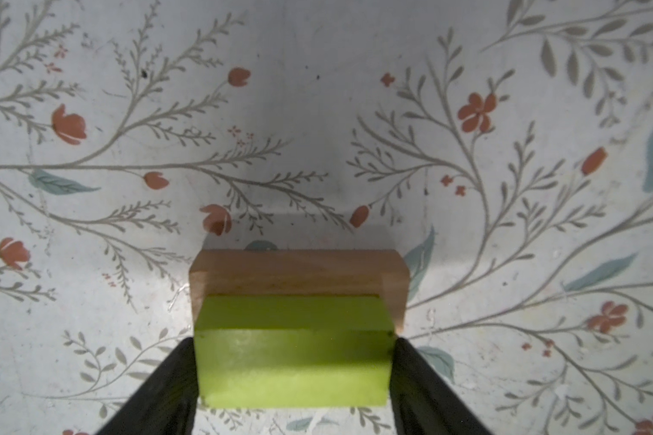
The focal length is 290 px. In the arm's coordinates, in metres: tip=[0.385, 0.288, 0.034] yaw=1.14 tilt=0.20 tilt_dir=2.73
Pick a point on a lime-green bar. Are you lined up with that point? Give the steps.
Lime-green bar: pixel (290, 366)
Going straight down, the gripper lands at: (292, 354)
Gap right in the picture ≈ -0.001 m
Gap up in the picture ≈ 0.003 m
Picture right, in the arm's axes = (cos(yaw), sin(yaw)) = (cos(1.14), sin(1.14)) = (0.418, 0.909)
Picture up, in the arm's axes = (-sin(yaw), cos(yaw)) = (-0.909, 0.418)
Move = gap right × picture right + gap up × picture up = -0.001 × (0.418, 0.909) + 0.003 × (-0.909, 0.418) = (-0.003, 0.000) m
Goal = tip + move = (0.385, 0.288) + (-0.003, 0.000) = (0.382, 0.288) m
Distance to move = √((-0.003)² + 0.000²) = 0.003 m
Lined up (within 0.02 m)? 0.003 < 0.02, so yes
